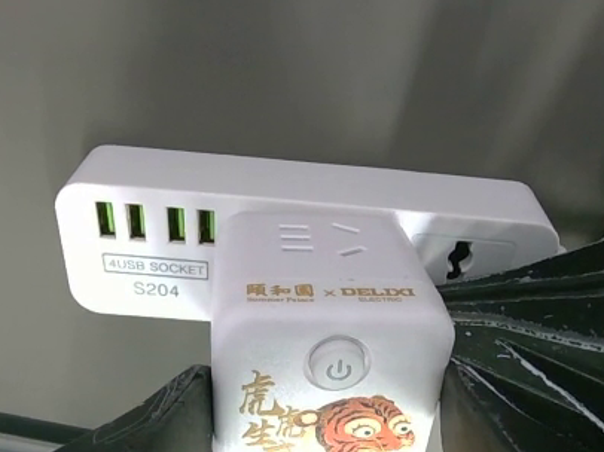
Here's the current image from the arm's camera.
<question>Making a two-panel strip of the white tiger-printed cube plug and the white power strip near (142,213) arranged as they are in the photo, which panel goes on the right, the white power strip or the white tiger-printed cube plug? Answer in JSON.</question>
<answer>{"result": "the white tiger-printed cube plug"}</answer>
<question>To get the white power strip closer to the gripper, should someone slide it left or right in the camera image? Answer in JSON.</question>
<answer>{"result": "right"}</answer>
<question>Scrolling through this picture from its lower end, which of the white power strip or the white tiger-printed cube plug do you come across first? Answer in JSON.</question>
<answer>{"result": "the white tiger-printed cube plug"}</answer>
